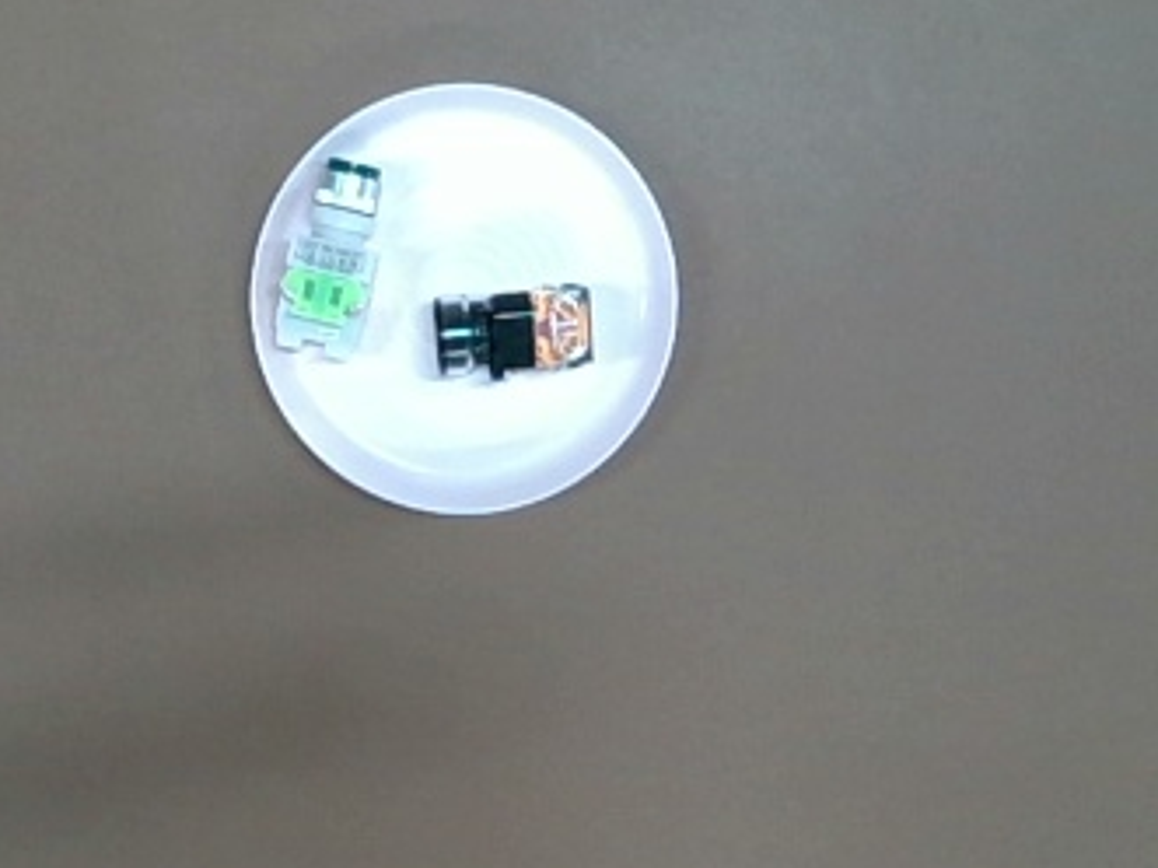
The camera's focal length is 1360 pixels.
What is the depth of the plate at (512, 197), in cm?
58.9
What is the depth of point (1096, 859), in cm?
63.4
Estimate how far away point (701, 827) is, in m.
0.64
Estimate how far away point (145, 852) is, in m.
0.64
